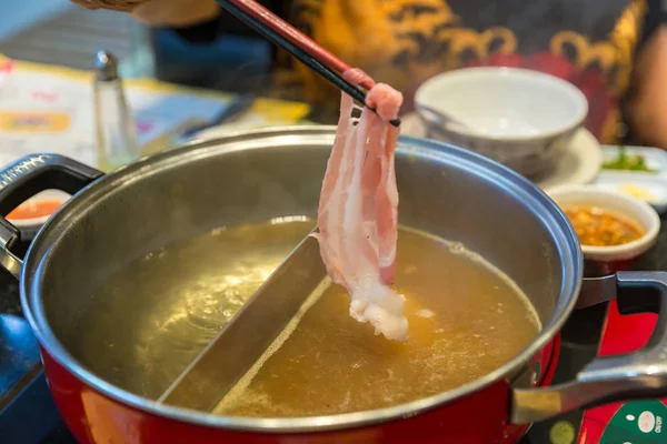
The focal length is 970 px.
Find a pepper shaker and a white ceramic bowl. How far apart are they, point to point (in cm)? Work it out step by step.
Pepper shaker: pixel (112, 115), depth ~ 70.7 cm
White ceramic bowl: pixel (504, 114), depth ~ 75.4 cm
Offset across the image ~ 29.4 cm
Depth offset = 75.4 - 70.7 = 4.7 cm
Straight-line distance = sqrt(offset across the image**2 + depth offset**2) = sqrt(29.4**2 + 4.7**2) = 29.8 cm
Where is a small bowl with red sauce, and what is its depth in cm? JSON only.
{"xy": [608, 225], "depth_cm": 60.9}
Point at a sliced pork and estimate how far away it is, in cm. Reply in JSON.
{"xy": [365, 209], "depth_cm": 51.4}
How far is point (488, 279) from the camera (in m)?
0.572
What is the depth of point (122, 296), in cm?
56.1
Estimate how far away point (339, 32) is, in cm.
84.1
